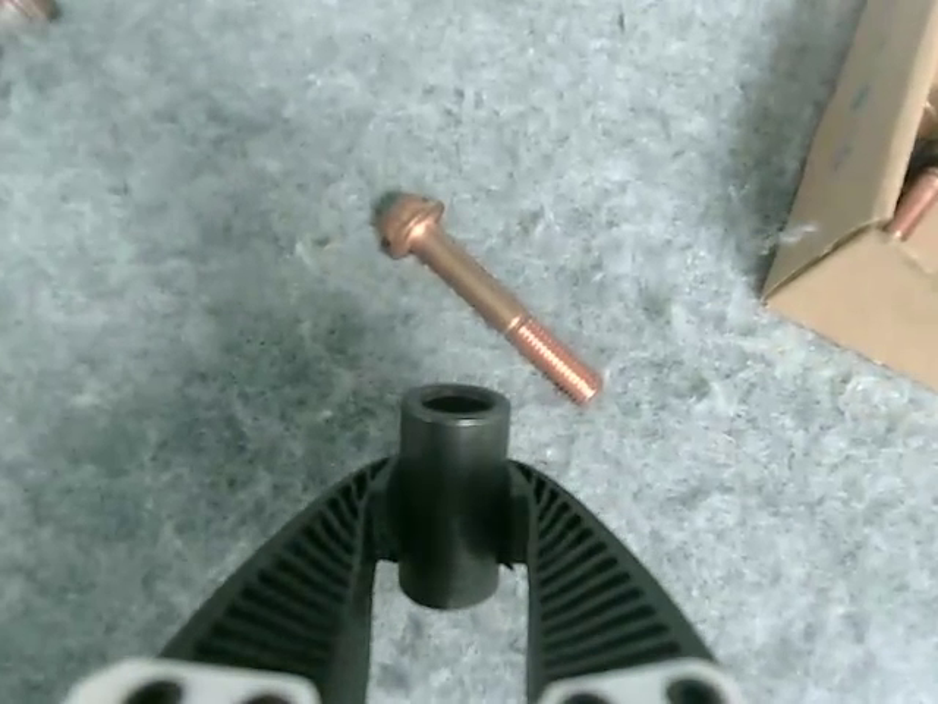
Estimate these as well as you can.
Input: How much is the width of the black sleeve?
Output: 2.2 centimeters
Input: How much does the black sleeve measure along its longest side?
Output: 4.0 centimeters
Input: Find the distance between the black sleeve and the camera.
Output: 11.0 centimeters
